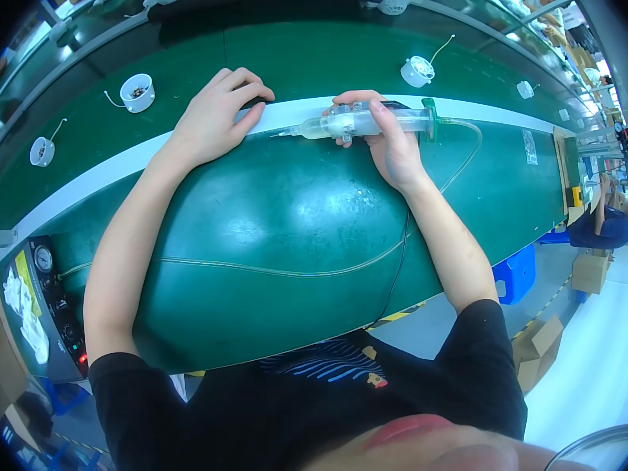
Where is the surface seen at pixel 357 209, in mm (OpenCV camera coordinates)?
(59, -36, 323)

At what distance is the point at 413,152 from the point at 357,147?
3.49 inches

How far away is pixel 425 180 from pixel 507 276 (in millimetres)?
1020

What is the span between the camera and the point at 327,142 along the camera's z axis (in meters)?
0.306

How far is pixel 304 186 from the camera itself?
30.6 cm

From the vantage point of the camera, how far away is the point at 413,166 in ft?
0.834

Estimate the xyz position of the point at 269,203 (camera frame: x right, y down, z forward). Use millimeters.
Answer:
(-55, -40, 298)

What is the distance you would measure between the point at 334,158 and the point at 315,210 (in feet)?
0.244

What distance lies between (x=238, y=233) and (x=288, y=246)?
0.066 m

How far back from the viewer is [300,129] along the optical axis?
0.261 meters

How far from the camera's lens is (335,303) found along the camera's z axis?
331mm

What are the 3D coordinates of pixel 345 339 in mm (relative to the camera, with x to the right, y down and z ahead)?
(54, 181, 391)

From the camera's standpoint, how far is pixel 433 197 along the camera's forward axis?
282mm

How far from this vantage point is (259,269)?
304mm

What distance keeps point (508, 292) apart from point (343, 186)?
1126 mm

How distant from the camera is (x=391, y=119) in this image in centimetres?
21.4

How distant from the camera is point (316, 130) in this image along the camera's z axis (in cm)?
25.6
